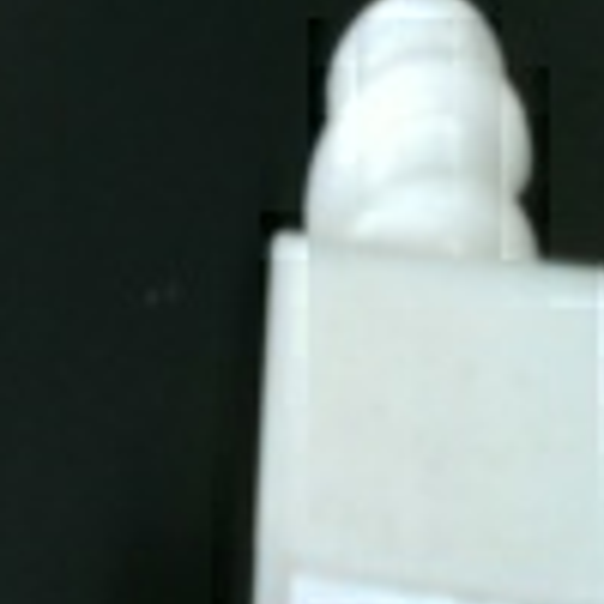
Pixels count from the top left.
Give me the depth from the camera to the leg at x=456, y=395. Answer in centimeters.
approx. 8.9 centimeters
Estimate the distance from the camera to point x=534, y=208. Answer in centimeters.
approx. 13.5 centimeters
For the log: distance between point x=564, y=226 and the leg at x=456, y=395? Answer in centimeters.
approx. 5.1 centimeters
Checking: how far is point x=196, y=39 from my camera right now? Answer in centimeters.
approx. 14.4 centimeters
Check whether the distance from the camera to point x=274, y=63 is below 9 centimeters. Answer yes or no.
no
